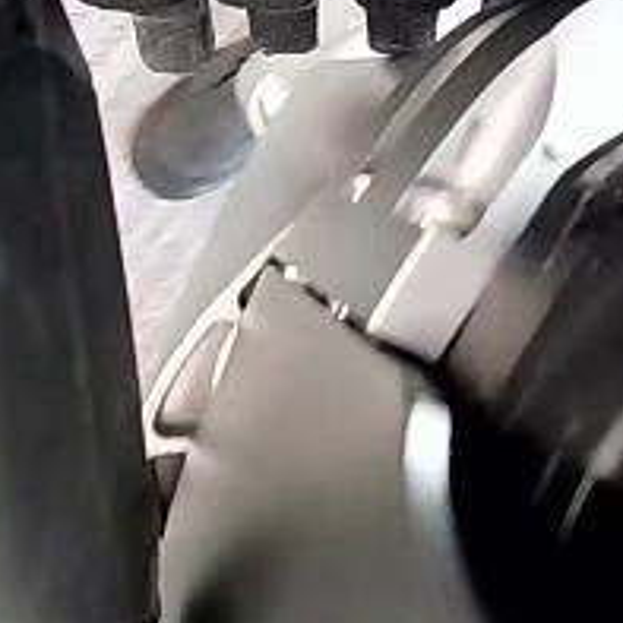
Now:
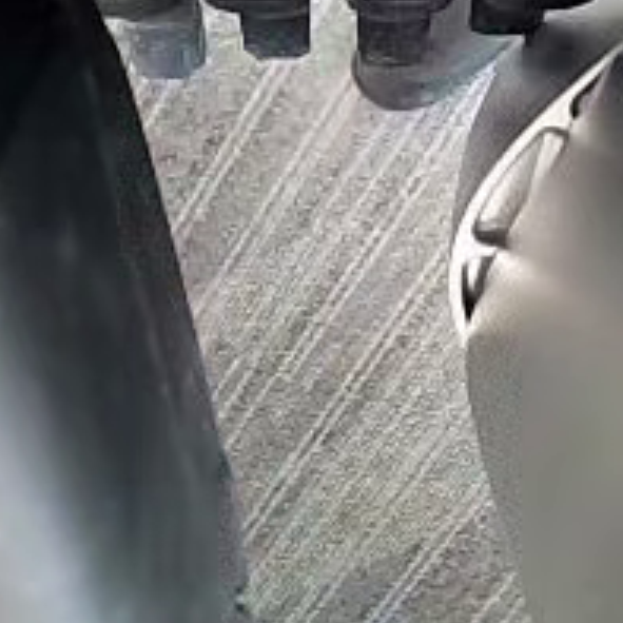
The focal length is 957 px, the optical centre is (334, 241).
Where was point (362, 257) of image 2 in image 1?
hidden
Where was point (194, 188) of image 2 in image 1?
out of view
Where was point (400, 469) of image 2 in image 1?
hidden
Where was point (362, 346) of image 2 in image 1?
hidden
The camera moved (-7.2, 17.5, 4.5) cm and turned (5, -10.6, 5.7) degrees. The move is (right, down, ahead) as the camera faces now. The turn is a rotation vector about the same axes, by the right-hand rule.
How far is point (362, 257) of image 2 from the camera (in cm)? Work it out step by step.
Same point in image 1: hidden, so can't triangulate
Depth by eye ~ 67.6 cm
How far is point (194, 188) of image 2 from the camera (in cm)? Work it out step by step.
Same point in image 1: out of view, so can't triangulate
Depth by eye ~ 68.4 cm
